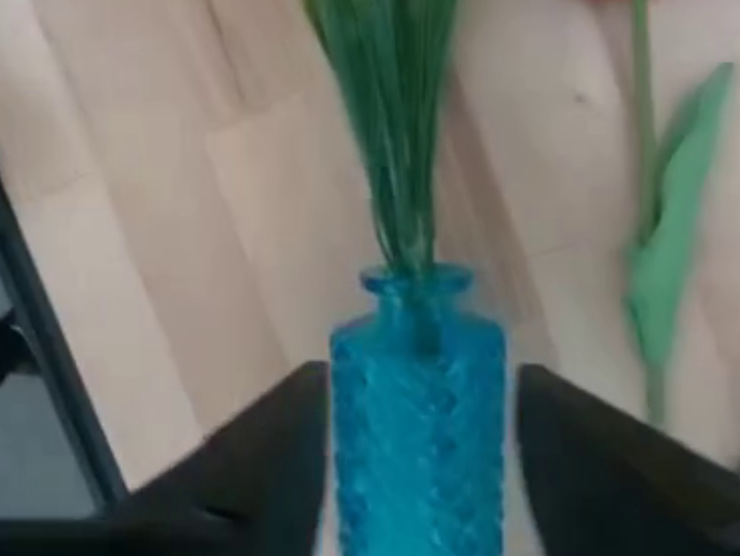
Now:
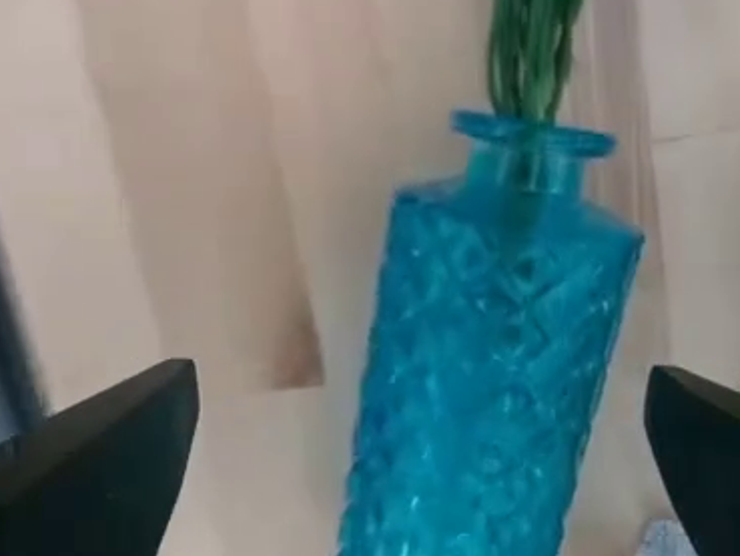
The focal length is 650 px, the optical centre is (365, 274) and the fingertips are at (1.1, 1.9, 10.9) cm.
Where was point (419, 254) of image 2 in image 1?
[356, 360]
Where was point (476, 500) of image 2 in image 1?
[432, 519]
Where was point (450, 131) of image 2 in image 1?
[361, 288]
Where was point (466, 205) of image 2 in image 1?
[380, 331]
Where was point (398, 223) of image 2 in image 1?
[337, 346]
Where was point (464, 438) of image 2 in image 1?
[414, 477]
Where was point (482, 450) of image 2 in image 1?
[428, 483]
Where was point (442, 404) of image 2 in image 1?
[394, 458]
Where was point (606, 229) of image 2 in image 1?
[482, 327]
